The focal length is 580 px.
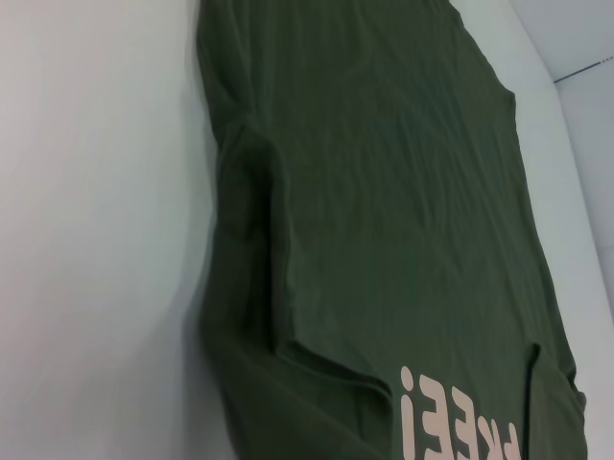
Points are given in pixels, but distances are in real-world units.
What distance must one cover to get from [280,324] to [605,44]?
3.648 ft

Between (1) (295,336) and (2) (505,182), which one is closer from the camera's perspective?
(1) (295,336)

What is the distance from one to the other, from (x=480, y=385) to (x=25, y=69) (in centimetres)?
34.3

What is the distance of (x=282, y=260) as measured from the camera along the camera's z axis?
224 millimetres

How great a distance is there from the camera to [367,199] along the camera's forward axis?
1.155ft

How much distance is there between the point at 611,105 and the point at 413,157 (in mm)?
828

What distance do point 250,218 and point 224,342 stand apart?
0.175 feet

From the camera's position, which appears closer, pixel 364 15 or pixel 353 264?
pixel 353 264

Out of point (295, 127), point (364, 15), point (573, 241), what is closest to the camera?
point (295, 127)

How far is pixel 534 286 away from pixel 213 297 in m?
0.462

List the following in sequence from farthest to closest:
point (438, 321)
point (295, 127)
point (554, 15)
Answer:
point (554, 15) → point (438, 321) → point (295, 127)

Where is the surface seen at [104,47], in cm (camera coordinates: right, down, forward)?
(-7.2, -6.8, 21.6)

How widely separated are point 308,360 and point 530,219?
494 millimetres

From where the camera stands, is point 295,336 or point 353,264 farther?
point 353,264

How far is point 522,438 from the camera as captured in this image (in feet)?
1.444

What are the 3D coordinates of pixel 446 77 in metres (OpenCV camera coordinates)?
(0.142, -0.152, 0.570)

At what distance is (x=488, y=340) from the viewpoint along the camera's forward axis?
1.459 feet

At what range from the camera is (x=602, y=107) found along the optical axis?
1.095 metres

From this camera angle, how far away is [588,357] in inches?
27.69

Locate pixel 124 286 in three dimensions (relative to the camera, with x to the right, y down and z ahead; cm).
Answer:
(-5.7, 1.7, 19.0)

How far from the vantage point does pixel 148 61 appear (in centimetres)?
23.3

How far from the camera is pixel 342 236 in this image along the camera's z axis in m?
0.313

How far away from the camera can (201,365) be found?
0.680 feet
